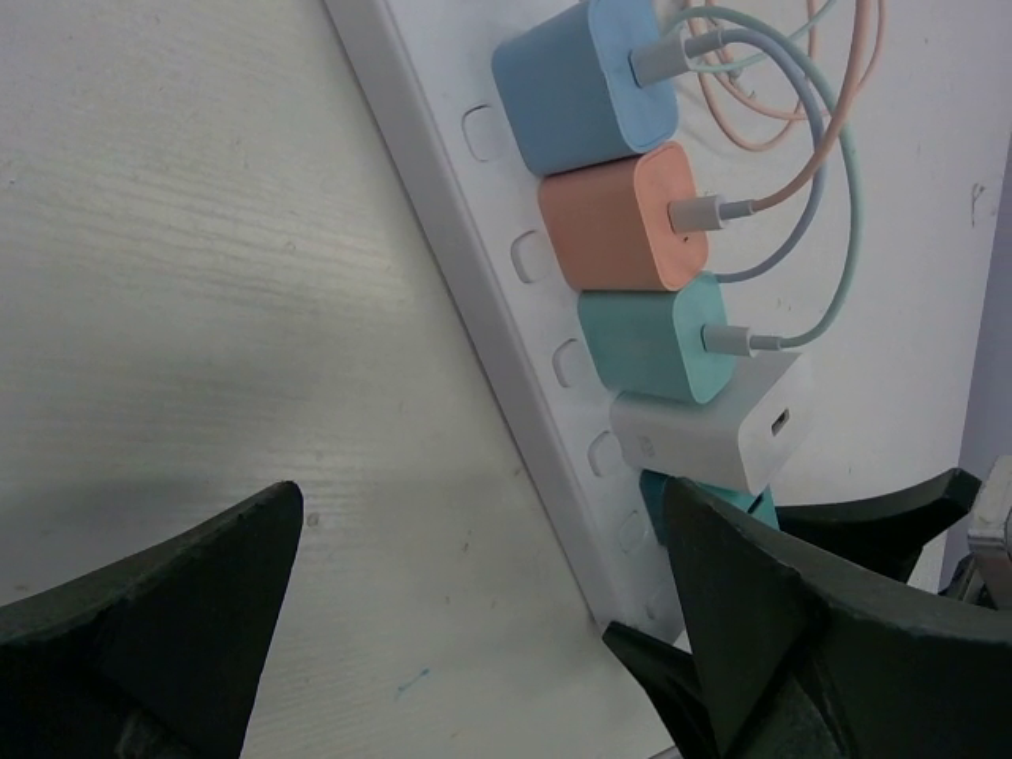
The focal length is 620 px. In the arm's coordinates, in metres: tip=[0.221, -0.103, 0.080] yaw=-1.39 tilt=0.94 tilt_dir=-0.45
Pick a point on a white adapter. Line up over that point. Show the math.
White adapter: at (732, 443)
Spot straight below the gripper: (351, 435)
Gap right in the picture ≈ 0.093 m
Gap up in the picture ≈ -0.002 m
Picture right, in the arm's axes = (cos(yaw), sin(yaw)) = (cos(-1.39), sin(-1.39)) = (0.180, -0.984)
Picture up, in the arm's axes = (-sin(yaw), cos(yaw)) = (0.984, 0.180)
Move = gap right * picture right + gap up * picture up = 0.093 * (0.180, -0.984) + (-0.002) * (0.984, 0.180) = (0.015, -0.092) m
Target = tip + move = (0.221, -0.103) + (0.015, -0.092) = (0.236, -0.195) m
Distance to move = sqrt(0.015^2 + (-0.092)^2) = 0.093 m
Already lined up (within 0.02 m)? 0.093 >= 0.02, so no
